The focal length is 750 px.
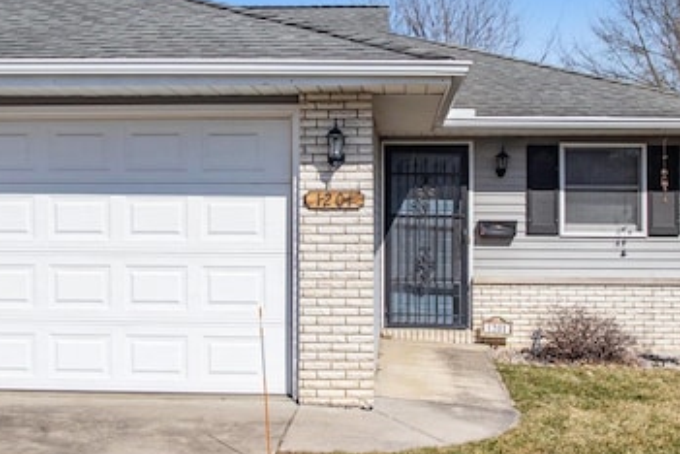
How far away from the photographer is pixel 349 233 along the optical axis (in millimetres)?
6099

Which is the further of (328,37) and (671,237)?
(671,237)

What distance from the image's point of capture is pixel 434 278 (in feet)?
32.1

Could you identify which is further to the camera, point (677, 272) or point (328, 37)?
point (677, 272)

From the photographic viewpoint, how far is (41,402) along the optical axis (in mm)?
6224

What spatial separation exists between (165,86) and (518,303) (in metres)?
5.67

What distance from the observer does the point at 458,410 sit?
20.6 feet

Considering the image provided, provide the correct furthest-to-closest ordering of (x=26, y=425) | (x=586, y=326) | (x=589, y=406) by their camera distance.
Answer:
(x=586, y=326)
(x=589, y=406)
(x=26, y=425)

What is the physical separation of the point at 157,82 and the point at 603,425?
4346 mm

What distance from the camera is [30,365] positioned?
650cm

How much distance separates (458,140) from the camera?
9.61 m

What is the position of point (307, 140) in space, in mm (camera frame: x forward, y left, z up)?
(6072, 266, 702)

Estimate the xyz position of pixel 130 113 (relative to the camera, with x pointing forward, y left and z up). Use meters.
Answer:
(6.27, 1.75, 0.95)

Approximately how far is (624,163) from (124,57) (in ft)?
21.6

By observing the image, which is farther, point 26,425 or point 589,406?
point 589,406

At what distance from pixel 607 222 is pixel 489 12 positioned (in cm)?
1943

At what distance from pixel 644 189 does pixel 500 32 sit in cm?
1925

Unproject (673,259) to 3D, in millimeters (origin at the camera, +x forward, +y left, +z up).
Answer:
(9562, -4217, -396)

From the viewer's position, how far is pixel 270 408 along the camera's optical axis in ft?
19.8

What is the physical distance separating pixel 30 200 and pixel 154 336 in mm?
1564

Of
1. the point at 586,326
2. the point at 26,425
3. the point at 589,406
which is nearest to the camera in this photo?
the point at 26,425

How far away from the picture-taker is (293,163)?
20.3ft

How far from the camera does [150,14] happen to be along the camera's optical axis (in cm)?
678
